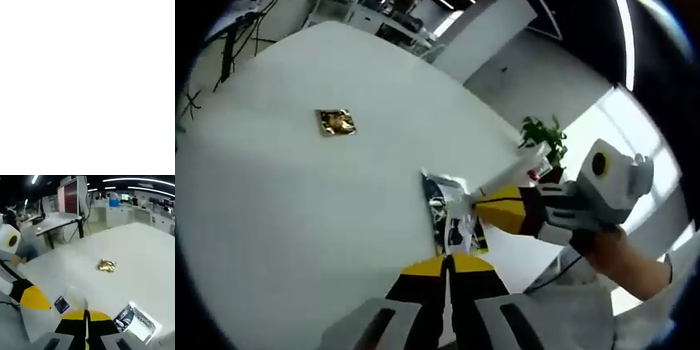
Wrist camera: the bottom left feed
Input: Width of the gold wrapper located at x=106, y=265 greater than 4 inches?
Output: nope
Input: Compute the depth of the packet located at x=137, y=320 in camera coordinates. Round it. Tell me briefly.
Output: 7 inches.
